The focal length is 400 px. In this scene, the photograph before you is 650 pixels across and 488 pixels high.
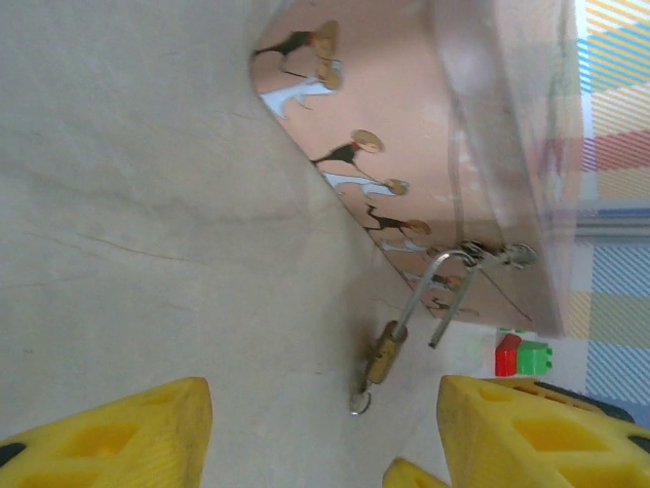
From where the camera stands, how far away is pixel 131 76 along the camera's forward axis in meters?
0.112

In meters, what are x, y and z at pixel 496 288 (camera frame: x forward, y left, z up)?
(0.217, -0.092, -0.024)

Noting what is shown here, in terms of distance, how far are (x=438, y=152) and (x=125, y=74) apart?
4.03 inches

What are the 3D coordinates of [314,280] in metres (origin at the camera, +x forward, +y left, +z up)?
(0.184, 0.005, -0.017)

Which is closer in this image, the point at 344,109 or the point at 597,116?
the point at 344,109

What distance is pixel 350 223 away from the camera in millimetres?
207

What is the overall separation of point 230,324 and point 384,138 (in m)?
0.087

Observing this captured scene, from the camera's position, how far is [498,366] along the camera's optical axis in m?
0.464

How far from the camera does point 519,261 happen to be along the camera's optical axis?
0.609 ft

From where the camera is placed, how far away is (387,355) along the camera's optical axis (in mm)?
204

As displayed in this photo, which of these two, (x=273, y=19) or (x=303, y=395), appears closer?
(x=273, y=19)

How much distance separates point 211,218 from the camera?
0.136 m

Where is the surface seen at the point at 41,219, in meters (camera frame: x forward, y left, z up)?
(0.096, 0.069, 0.006)

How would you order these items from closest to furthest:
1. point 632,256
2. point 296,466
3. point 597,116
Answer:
point 296,466, point 597,116, point 632,256

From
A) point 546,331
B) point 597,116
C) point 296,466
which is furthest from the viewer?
point 597,116

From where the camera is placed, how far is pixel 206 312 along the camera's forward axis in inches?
5.36

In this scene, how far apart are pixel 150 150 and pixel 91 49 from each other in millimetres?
29

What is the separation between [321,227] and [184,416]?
12.1cm

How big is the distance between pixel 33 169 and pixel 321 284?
0.122 m

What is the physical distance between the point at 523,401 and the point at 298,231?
0.115 meters

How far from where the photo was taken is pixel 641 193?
2.135ft

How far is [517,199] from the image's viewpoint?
151 mm

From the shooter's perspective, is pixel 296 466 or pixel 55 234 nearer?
pixel 55 234
